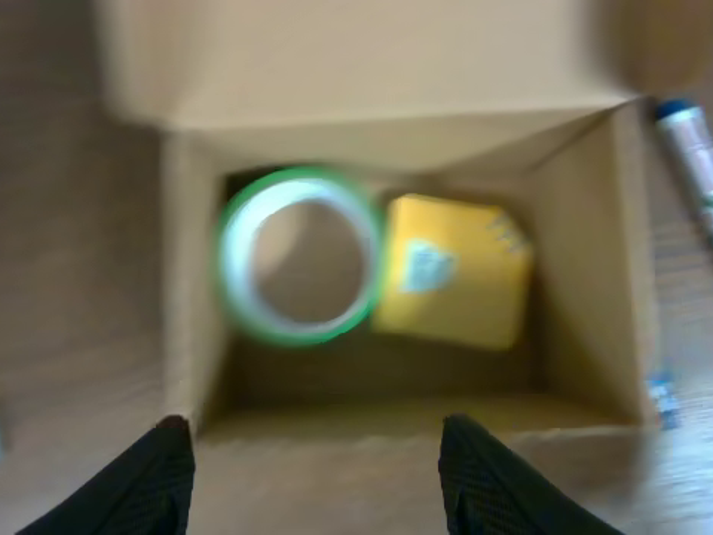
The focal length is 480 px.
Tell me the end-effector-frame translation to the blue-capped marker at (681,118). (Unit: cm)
21.0 right, 2.8 up and 22.0 forward

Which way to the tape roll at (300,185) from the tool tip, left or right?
left

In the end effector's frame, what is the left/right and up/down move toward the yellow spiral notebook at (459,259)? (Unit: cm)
7.8 right and 4.5 down

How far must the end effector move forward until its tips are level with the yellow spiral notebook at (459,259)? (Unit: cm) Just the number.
18.0

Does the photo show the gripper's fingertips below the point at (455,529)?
no

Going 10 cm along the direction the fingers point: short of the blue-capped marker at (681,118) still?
yes

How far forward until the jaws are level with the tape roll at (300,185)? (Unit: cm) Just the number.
18.3

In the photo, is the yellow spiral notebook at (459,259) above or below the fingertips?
above

